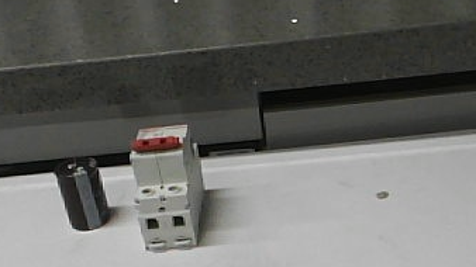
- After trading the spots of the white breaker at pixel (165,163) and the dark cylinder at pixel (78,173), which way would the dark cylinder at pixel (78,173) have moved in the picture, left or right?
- right
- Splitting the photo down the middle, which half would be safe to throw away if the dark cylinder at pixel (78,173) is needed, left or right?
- right
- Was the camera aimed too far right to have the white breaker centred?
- yes
